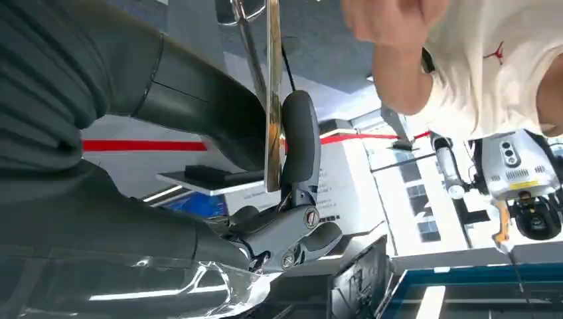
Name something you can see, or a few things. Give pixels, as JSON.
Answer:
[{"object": "thin card", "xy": [271, 100]}]

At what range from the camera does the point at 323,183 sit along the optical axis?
568.4cm
